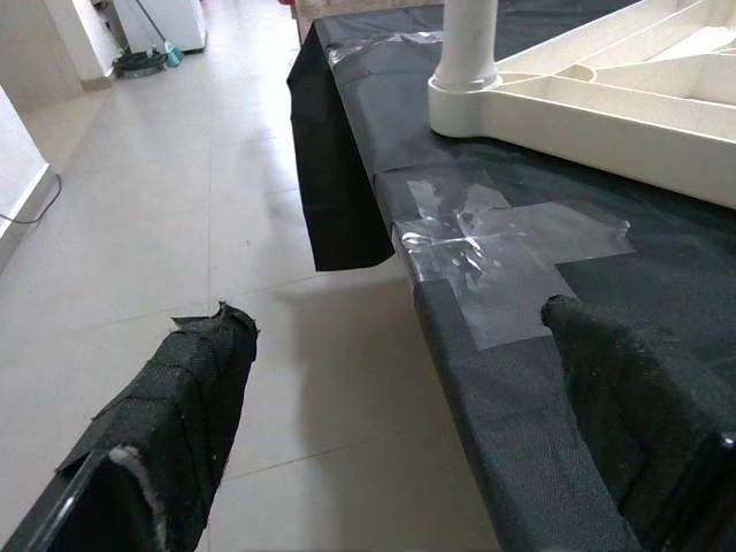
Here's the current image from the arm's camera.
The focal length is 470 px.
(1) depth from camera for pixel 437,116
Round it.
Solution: 0.36 m.
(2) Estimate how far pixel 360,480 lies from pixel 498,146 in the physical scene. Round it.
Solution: 0.69 m.
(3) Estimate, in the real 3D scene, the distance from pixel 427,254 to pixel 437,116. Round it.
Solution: 0.15 m.
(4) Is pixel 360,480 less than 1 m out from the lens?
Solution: Yes.
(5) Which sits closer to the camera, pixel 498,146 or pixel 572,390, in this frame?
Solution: Pixel 572,390.
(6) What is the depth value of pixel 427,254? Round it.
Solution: 0.27 m.
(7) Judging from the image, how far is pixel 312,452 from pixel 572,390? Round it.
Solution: 0.88 m.
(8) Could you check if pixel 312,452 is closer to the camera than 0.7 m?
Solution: No.
